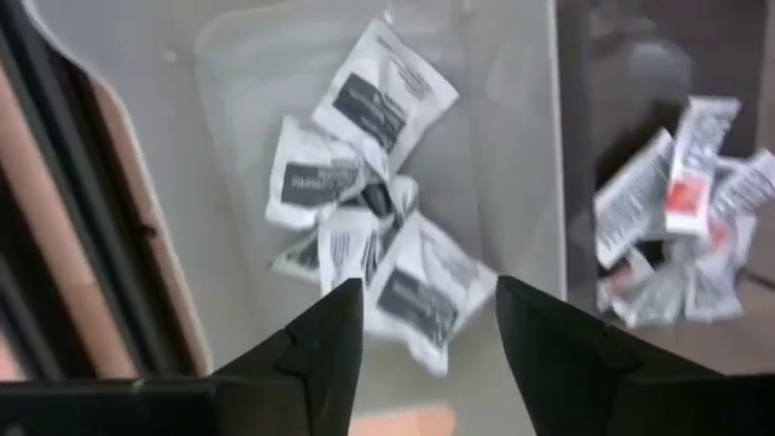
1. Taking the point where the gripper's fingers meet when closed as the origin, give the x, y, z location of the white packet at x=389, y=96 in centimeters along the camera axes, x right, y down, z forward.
(-1.1, -7.8, 7.4)
